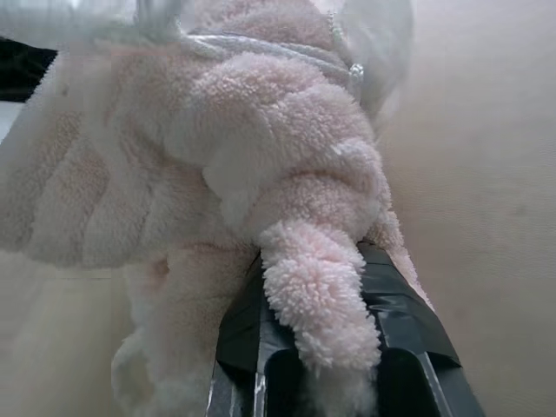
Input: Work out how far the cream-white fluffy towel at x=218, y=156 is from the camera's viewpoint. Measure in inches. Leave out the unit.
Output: 3.0
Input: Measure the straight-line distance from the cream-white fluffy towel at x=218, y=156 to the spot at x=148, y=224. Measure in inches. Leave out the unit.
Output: 1.1
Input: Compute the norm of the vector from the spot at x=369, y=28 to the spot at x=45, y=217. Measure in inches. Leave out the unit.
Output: 4.2
